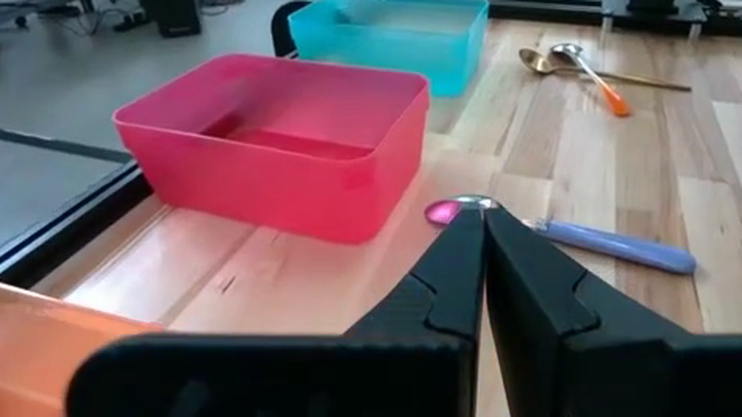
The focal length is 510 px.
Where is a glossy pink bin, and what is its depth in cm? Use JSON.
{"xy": [310, 166], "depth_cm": 28.4}
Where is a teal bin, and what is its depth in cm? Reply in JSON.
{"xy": [386, 44], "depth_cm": 48.2}
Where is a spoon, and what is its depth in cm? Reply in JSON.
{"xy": [667, 258], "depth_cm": 29.2}
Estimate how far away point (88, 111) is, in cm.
233.2
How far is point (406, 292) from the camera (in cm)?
6.8
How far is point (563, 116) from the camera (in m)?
0.46
